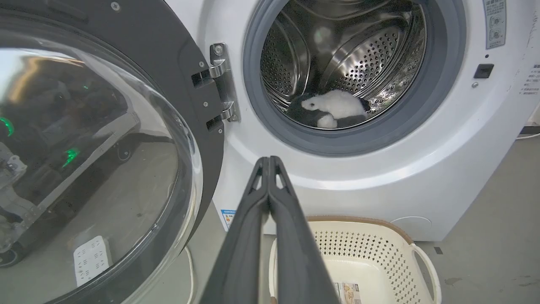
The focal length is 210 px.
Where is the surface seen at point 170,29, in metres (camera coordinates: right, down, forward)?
(-0.116, -0.139, 0.244)

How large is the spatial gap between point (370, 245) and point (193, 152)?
50.4 cm

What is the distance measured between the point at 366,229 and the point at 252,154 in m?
0.33

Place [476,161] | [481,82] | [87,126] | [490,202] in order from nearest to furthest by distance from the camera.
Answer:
1. [87,126]
2. [481,82]
3. [476,161]
4. [490,202]

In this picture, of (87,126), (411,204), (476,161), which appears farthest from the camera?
(411,204)

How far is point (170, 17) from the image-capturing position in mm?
239

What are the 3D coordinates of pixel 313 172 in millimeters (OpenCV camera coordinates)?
(104, 60, 463)

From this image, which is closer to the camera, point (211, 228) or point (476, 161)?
point (476, 161)

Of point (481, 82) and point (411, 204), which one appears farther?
point (411, 204)

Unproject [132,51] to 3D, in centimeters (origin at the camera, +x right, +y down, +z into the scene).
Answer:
(-14.5, -10.2, 22.0)

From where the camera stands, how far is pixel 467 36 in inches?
10.97

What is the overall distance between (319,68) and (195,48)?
49.5cm

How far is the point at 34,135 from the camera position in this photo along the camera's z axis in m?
0.18

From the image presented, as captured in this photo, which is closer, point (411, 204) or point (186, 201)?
point (186, 201)

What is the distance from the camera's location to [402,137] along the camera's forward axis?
38.6 centimetres

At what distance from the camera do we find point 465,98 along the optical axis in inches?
12.82

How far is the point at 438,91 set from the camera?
0.32 metres

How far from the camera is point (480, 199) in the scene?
64.0cm

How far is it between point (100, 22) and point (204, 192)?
0.27 m

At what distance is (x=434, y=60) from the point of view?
325 mm

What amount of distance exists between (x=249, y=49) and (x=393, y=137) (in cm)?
30.6

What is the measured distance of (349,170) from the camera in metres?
0.45

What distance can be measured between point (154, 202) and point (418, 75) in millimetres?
499
